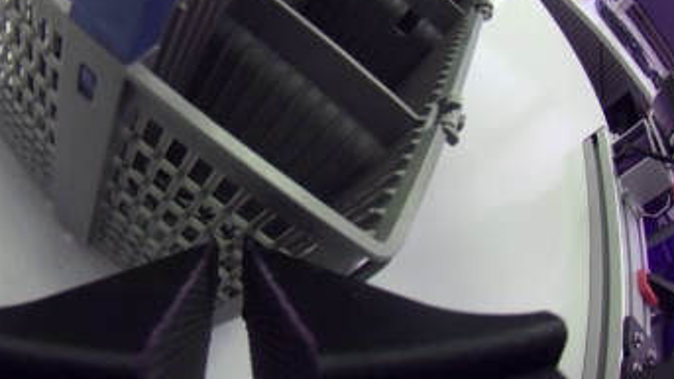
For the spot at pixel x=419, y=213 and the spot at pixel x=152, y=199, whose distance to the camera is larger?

The spot at pixel x=419, y=213.

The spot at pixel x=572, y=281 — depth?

36.4 cm.

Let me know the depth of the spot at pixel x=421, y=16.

22.4 cm.

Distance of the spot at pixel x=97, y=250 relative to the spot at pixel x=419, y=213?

19.3 cm.

